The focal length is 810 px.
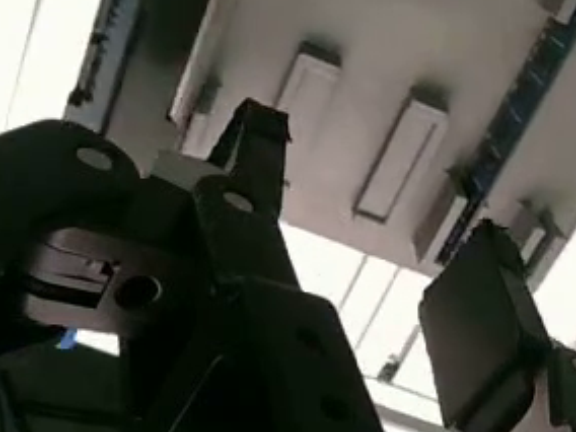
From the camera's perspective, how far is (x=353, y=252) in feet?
1.20

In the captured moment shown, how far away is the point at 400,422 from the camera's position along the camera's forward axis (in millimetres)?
408

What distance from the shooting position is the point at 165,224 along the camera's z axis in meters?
0.11

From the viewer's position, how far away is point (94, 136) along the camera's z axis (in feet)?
0.36

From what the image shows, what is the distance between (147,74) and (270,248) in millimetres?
79

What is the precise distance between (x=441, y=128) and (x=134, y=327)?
23.3 cm

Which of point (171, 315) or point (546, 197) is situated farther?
point (546, 197)

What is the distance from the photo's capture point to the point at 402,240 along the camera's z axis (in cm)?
35.0

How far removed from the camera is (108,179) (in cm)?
10.3

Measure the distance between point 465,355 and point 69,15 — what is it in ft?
0.80

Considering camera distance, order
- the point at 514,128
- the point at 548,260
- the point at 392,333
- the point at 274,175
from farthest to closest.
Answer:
the point at 392,333 → the point at 548,260 → the point at 514,128 → the point at 274,175

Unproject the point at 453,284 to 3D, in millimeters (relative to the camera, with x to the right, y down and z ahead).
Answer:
(31, 13, 149)

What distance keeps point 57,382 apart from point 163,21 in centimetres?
128.2

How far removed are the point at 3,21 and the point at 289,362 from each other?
0.28m

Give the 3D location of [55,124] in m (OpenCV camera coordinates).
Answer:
(-0.031, -0.012, 0.108)

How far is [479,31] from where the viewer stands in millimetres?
312

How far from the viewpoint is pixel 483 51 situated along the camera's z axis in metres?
0.32

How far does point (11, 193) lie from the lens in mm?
92

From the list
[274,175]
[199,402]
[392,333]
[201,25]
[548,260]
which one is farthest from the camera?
[392,333]

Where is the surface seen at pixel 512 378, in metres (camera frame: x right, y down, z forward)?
(0.034, 0.025, 0.121)

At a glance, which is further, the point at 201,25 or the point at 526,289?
the point at 201,25

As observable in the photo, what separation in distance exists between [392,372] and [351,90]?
5.83 inches
